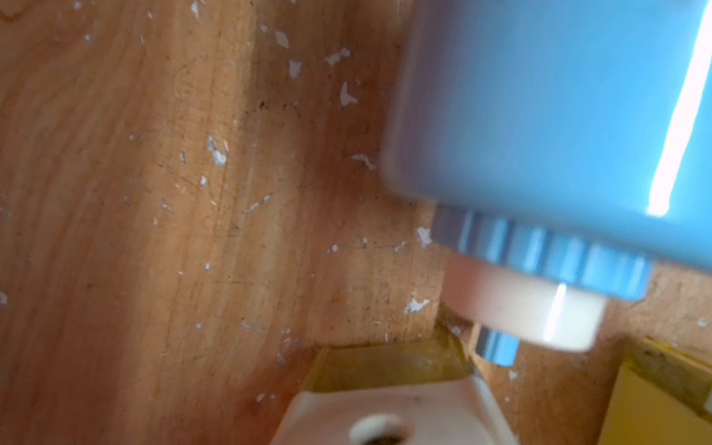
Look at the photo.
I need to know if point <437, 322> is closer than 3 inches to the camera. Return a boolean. false
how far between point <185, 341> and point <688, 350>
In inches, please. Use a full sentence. The estimated distance from point <688, 350> to point <185, 341> is 6.2 inches.
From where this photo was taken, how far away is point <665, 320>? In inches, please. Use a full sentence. From the viewpoint of this photo, point <665, 320> is 4.8 inches away.
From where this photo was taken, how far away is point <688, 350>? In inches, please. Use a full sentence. Measured from the camera, point <688, 350> is 4.8 inches away.
